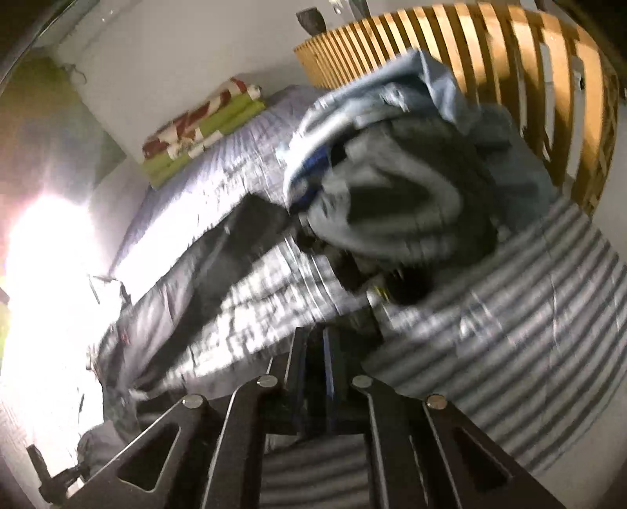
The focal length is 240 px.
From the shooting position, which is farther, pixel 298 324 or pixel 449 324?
pixel 298 324

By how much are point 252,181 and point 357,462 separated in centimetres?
56.8

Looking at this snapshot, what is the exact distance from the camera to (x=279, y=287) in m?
0.312

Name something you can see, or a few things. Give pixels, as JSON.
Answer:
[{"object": "slatted wooden headboard", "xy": [508, 77]}]

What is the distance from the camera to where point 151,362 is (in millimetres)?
346

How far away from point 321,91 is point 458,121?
0.925 meters

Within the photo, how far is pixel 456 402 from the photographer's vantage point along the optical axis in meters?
0.153

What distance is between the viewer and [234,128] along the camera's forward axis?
1048 mm

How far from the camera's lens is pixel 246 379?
25.3cm

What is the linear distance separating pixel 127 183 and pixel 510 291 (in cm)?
171.7

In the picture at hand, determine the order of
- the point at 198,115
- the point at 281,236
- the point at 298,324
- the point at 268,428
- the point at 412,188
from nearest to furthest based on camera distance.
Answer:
the point at 268,428
the point at 412,188
the point at 298,324
the point at 281,236
the point at 198,115

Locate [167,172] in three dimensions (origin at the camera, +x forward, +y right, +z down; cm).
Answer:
(106.8, -80.7, -53.6)

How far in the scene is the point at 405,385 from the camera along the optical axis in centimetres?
18.3

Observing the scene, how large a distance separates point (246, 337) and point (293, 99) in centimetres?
112.0

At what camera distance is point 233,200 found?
523 millimetres

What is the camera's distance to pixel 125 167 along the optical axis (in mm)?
1084

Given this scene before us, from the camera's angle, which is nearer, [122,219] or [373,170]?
[373,170]

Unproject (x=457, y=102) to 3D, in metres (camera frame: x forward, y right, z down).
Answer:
(0.177, 0.155, -0.181)
